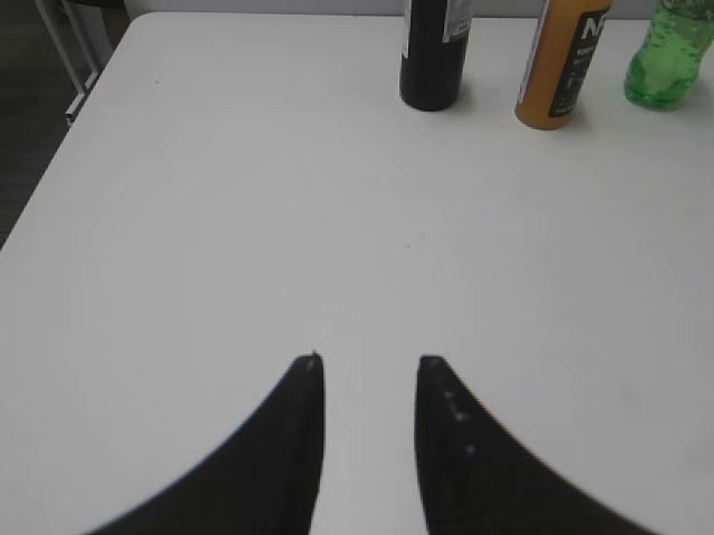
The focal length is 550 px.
The alignment correction needed for the bottle at pixel (569, 32) in the gripper's own frame is 6.6 inches right and 3.2 inches up.
Depth-wise, along the approach, the bottle at pixel (569, 32) lies in front of the fingers by 15.4 inches.
